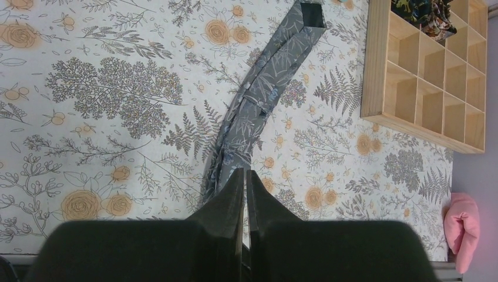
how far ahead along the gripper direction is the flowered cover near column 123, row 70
Approx. 200 mm.
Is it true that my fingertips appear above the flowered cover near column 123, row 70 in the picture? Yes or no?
No.
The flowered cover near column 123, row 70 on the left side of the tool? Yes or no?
Yes.
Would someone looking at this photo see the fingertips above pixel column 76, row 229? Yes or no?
Yes.
